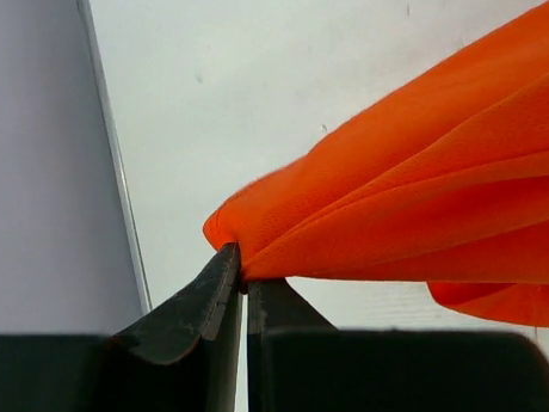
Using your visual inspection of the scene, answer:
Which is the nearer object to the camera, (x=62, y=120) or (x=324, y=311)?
(x=324, y=311)

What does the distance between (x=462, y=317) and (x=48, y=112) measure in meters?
0.391

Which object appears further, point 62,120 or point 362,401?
point 62,120

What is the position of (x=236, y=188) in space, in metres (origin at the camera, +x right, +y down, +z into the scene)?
(-0.029, -0.014, 0.365)

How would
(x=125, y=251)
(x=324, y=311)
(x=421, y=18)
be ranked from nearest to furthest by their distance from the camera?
(x=324, y=311) → (x=421, y=18) → (x=125, y=251)

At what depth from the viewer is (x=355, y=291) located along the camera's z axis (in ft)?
1.086

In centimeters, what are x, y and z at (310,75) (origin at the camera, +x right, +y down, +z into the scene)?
(2.5, -9.0, 32.3)

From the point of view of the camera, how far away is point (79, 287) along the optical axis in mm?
434

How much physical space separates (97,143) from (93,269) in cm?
12.7

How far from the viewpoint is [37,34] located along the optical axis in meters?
0.431

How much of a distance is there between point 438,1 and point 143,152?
257 millimetres

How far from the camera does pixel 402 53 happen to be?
0.961 ft

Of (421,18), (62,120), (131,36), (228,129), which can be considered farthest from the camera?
(62,120)

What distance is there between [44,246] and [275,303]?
37.6 centimetres

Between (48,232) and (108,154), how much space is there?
0.106 m

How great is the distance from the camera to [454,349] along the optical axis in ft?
0.110

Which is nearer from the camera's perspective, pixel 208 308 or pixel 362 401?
pixel 362 401

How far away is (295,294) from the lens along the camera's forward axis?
0.101 meters

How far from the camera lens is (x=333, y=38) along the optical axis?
311 mm

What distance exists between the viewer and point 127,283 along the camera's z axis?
0.483 m

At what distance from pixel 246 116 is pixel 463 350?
32.8 cm

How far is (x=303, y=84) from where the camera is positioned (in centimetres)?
32.6

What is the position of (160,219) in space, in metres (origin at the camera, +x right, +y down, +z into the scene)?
(-0.099, 0.011, 0.404)
